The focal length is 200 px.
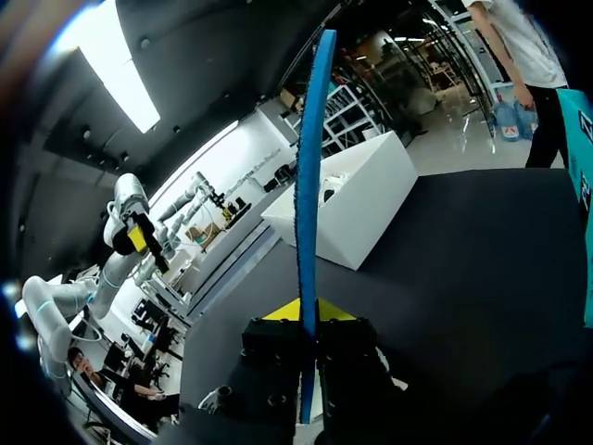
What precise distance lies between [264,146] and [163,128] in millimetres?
2532

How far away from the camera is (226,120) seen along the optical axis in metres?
3.960

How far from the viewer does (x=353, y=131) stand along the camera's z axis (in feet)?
12.322

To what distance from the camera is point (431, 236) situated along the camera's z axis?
0.939 ft

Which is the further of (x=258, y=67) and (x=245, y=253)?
(x=258, y=67)

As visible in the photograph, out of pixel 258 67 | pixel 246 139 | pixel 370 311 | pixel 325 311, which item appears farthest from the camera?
pixel 246 139

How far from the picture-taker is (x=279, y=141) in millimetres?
4524

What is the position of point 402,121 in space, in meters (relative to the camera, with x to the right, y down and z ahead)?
(1.605, -1.849, 2.751)

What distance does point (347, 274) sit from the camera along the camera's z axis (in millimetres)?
367

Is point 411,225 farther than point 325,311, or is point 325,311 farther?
point 411,225

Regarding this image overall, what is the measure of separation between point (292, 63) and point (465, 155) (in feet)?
12.707

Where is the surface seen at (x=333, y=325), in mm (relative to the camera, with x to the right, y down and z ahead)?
(11, 45, 82)

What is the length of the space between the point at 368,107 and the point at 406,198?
10.039 ft

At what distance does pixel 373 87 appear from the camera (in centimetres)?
249.6

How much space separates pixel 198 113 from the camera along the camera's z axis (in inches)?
138.64

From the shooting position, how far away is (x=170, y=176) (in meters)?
3.572

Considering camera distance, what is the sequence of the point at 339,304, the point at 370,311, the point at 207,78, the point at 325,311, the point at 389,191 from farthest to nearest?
the point at 207,78 → the point at 389,191 → the point at 339,304 → the point at 370,311 → the point at 325,311

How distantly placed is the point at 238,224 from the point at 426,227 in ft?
7.064

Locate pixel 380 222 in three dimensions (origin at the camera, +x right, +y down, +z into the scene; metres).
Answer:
(0.141, -0.012, 0.375)

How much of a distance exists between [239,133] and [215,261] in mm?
3843

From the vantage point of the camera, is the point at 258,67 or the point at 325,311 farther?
the point at 258,67

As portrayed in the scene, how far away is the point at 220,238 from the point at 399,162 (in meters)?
4.225

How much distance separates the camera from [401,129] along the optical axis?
2.720 meters
